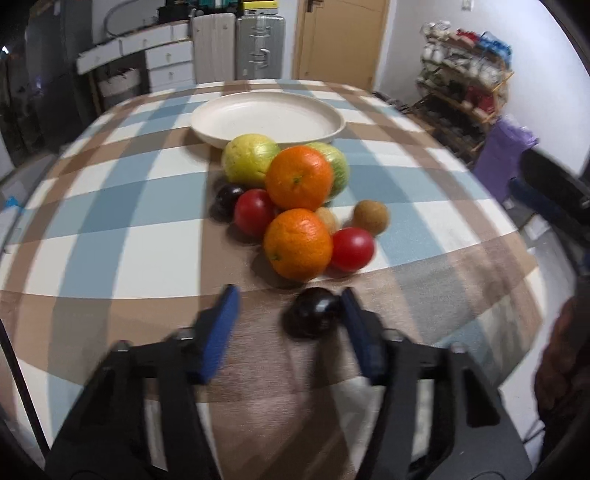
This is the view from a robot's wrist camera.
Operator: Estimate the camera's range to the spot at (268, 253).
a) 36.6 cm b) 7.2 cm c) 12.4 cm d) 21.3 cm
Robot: c
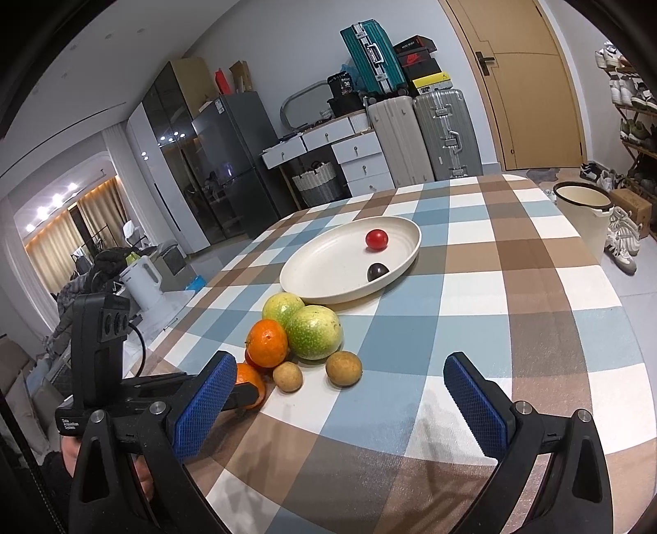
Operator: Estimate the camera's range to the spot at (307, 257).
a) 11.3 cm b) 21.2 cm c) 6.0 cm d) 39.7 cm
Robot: d
